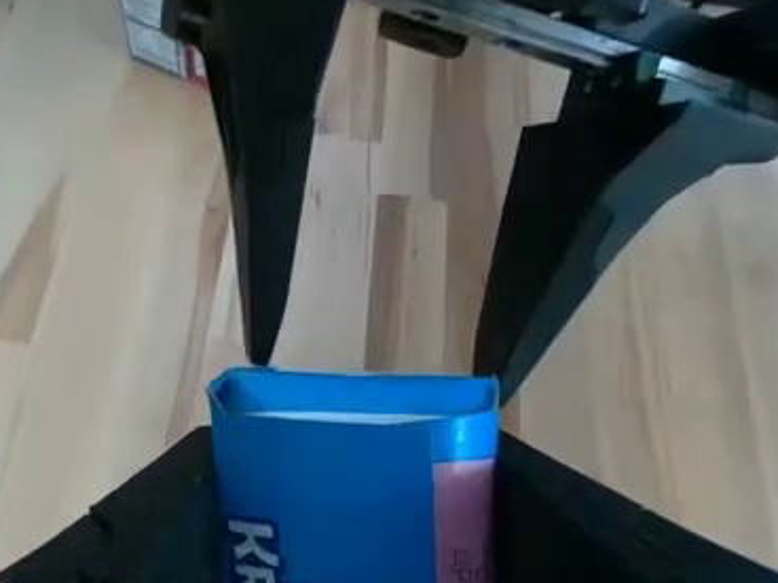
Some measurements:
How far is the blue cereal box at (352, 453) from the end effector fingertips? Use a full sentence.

The blue cereal box at (352, 453) sits 0.9in from the gripper's fingertips.

